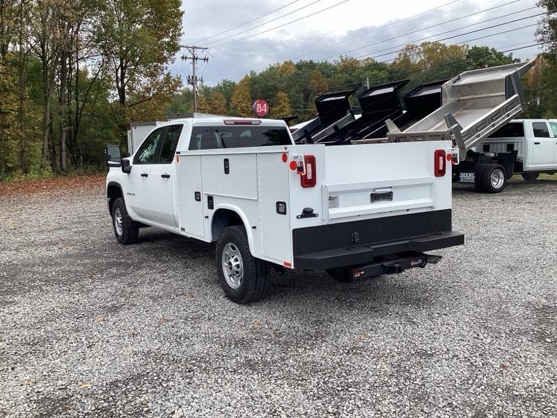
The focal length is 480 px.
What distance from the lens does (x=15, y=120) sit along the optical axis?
24859 millimetres

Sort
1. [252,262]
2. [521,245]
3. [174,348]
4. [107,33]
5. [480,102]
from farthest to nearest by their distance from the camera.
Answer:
[107,33], [480,102], [521,245], [252,262], [174,348]

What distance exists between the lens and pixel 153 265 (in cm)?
698

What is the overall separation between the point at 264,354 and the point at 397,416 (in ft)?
4.17

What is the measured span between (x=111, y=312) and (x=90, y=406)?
1.89 m

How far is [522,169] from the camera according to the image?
14.6 meters

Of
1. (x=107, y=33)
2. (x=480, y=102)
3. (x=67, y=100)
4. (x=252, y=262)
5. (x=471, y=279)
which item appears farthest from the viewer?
(x=67, y=100)

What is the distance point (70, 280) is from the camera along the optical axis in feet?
20.8

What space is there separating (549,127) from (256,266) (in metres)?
13.6

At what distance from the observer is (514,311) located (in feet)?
15.9

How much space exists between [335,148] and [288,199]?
68 centimetres

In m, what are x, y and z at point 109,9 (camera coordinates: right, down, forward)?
(-9.52, -11.24, 27.25)

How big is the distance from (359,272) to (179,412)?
2087 millimetres

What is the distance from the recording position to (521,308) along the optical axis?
4.93 m

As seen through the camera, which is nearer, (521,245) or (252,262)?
(252,262)

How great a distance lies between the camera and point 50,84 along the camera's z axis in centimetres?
2684

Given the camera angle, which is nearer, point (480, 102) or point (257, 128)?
point (257, 128)

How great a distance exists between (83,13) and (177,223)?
79.5 ft

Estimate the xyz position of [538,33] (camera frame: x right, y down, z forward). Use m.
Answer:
(15.95, -10.74, 29.66)

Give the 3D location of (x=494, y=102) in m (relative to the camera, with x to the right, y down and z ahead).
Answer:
(5.58, -2.76, 12.48)

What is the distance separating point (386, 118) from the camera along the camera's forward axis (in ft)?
44.2

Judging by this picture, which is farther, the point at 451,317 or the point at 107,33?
the point at 107,33

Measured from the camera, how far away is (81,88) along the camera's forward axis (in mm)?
33906
